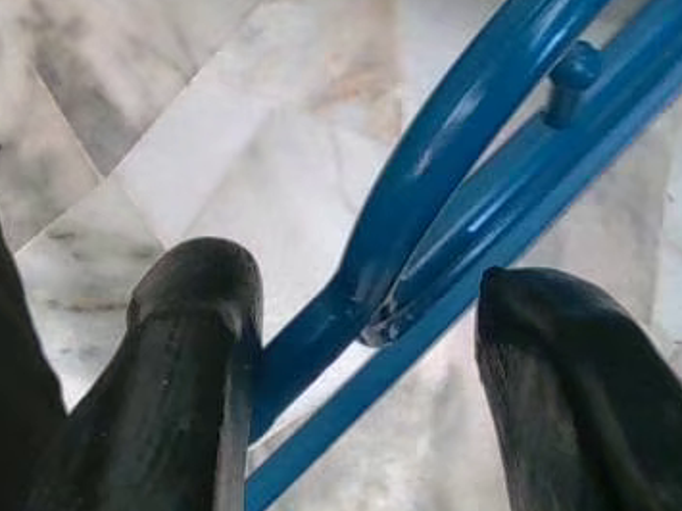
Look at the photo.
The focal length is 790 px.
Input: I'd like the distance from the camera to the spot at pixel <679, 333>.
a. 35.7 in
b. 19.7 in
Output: a. 35.7 in
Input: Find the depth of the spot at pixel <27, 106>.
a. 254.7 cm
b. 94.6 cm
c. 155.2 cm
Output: b. 94.6 cm
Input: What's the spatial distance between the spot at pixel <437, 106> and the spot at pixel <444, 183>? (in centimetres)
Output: 0.9 cm
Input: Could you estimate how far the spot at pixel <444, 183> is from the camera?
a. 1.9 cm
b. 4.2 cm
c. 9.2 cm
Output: c. 9.2 cm
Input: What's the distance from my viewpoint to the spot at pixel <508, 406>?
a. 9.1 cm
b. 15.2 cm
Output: a. 9.1 cm
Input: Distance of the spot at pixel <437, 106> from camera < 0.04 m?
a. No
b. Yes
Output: a. No
